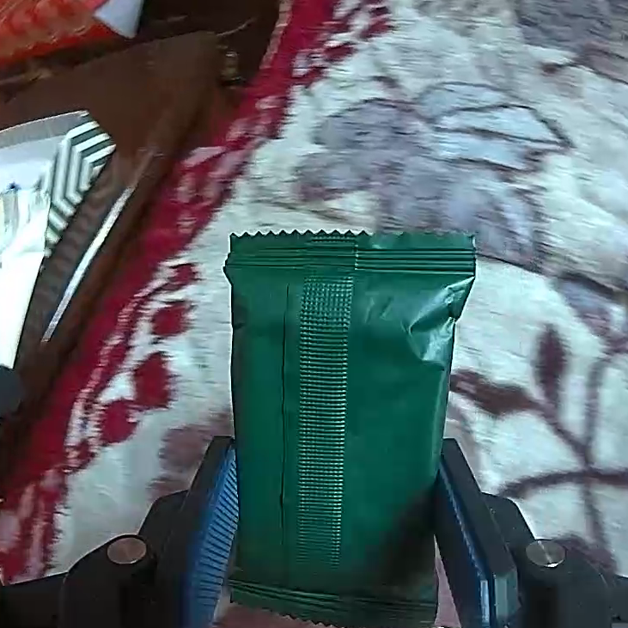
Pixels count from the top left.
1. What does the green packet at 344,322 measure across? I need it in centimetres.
4.2
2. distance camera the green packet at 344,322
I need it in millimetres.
102
